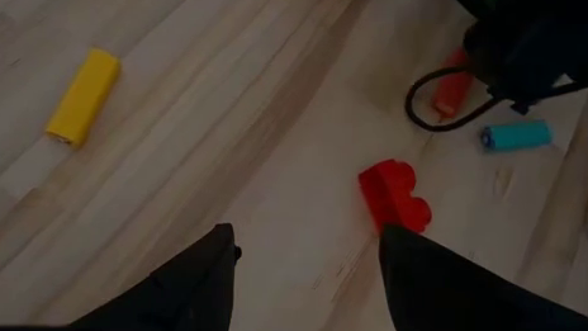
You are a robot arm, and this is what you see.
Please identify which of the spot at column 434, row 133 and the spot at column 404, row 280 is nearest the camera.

The spot at column 404, row 280

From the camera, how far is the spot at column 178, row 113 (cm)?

33.0 cm

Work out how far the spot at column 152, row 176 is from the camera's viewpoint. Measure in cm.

30.8 cm

